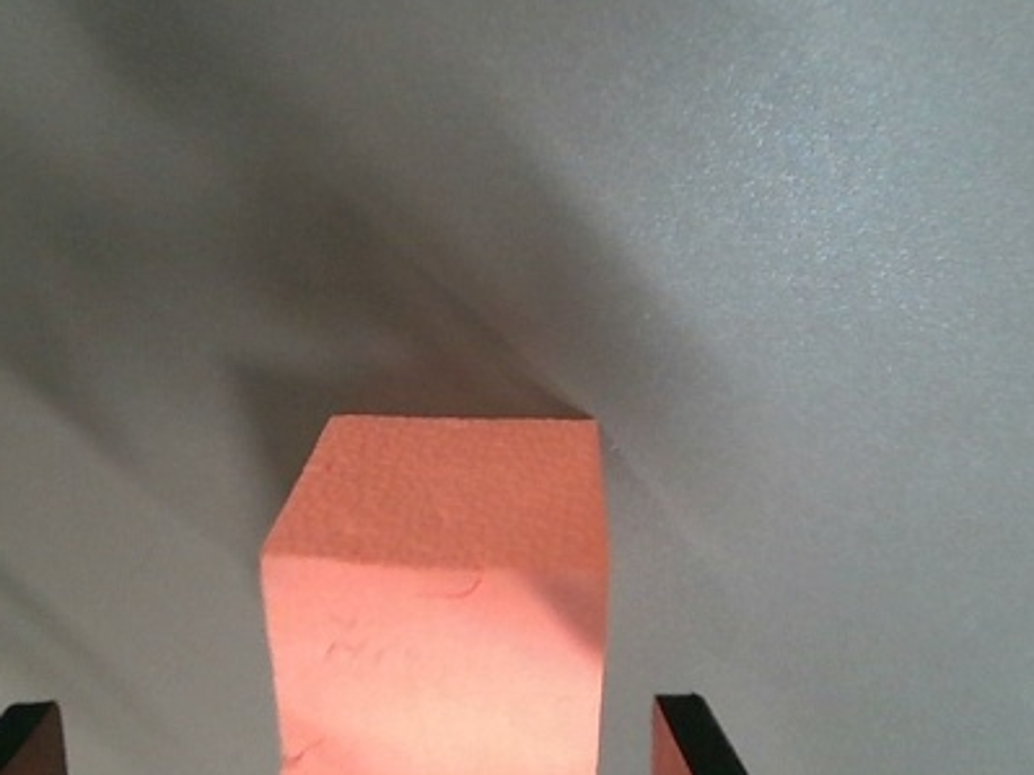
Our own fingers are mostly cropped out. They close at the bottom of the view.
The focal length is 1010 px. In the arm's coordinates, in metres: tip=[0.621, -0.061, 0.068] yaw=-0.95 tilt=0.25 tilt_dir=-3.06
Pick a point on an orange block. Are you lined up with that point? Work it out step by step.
Orange block: at (436, 545)
Going straight down, the gripper lands at: (379, 690)
Error right in the image ≈ 0.010 m
Error up in the image ≈ 0.026 m
Image right, in the arm's axes = (cos(yaw), sin(yaw)) = (cos(-0.95), sin(-0.95)) = (0.582, -0.813)
Image up, in the arm's axes = (-sin(yaw), cos(yaw)) = (0.813, 0.582)
Move = error right · image right + error up · image up = 0.010 · (0.582, -0.813) + 0.026 · (0.813, 0.582) = (0.027, 0.007) m
Target = tip + move = (0.621, -0.061) + (0.027, 0.007) = (0.648, -0.054) m
Distance to move = √(0.027² + 0.007²) = 0.028 m
Lined up (within 0.02 m)? 0.028 ≥ 0.02, so no
